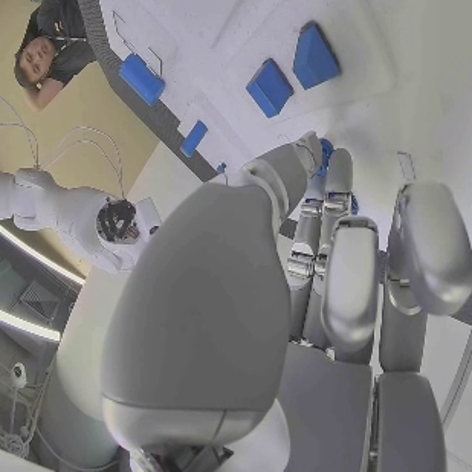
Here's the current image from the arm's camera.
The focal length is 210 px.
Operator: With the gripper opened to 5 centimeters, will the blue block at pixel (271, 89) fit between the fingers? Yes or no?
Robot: Yes.
